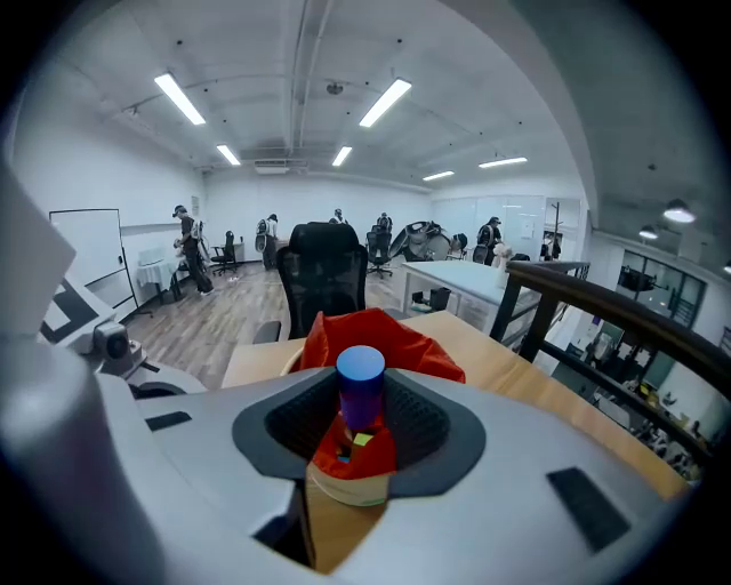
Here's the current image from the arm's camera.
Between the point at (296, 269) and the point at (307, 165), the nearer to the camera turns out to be the point at (296, 269).
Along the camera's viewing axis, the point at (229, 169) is 3.85 m out.
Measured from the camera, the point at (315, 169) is 4.60 m away.
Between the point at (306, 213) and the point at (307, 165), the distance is 1.48 m.
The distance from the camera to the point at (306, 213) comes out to 4.90 m.
